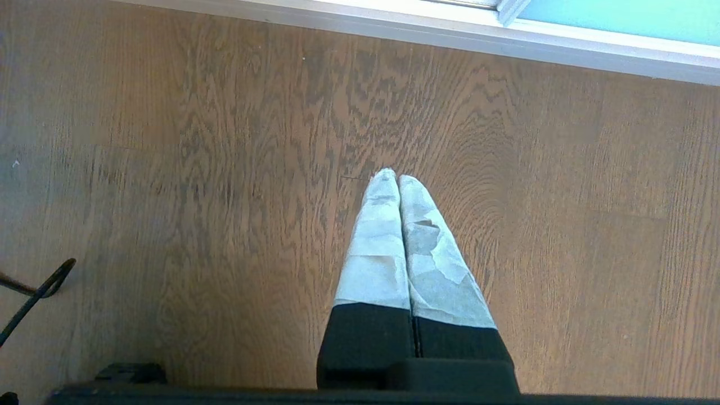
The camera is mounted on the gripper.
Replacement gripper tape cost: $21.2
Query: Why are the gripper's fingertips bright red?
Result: They aren't red; the fingertips are wrapped in something whitish.
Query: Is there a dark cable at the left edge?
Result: Yes, a dark cable loops in at the left edge.
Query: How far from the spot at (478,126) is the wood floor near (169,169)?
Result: Around 0.491 m
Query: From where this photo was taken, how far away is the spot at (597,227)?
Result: Around 0.582 m
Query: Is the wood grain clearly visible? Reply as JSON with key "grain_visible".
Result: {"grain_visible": true}
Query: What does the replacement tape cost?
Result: $21.2
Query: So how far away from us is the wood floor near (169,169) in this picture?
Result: Around 0.565 m
